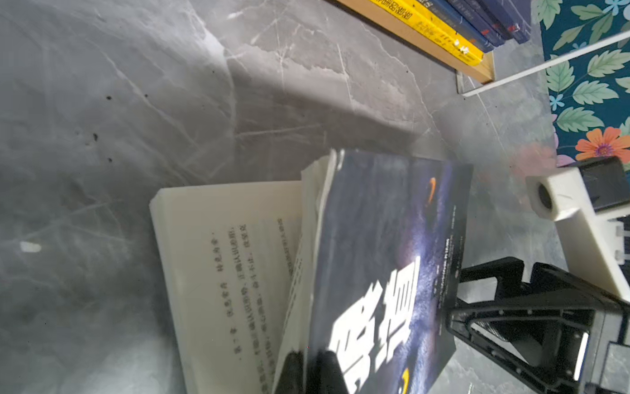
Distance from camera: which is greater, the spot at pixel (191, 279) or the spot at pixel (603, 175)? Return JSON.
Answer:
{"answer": "spot at pixel (603, 175)"}
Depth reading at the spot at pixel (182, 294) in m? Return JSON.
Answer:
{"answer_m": 0.129}
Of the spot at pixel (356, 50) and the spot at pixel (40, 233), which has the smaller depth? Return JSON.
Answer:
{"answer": "spot at pixel (40, 233)"}
